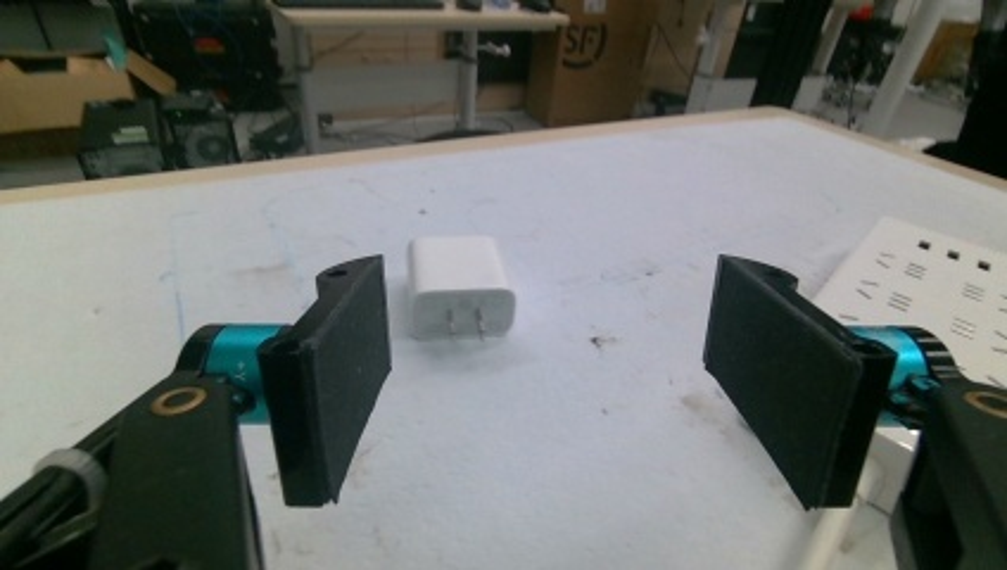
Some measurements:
Can I get the width of the charger?
Approximately 44 millimeters
Which of the cardboard box and the charger is at the greater distance from the camera?
The cardboard box
How far into the scene is the strip, counting from the camera?
Approximately 267 millimeters
